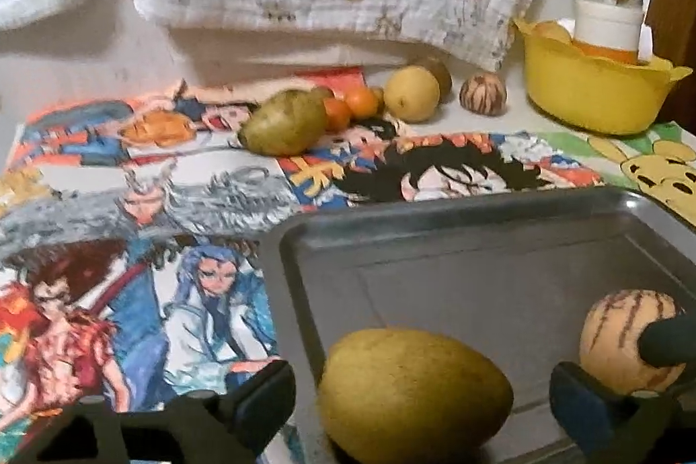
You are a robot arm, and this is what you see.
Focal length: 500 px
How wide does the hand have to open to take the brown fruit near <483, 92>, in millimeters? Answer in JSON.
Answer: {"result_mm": 53}
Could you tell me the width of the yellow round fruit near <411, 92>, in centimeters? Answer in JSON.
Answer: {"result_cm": 5.5}
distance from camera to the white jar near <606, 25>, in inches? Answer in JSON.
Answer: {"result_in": 19.2}
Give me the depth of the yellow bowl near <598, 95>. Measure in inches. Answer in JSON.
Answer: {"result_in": 19.7}
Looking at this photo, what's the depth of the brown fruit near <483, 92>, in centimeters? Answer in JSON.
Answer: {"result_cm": 52.8}
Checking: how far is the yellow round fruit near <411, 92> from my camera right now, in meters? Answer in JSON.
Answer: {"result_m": 0.468}
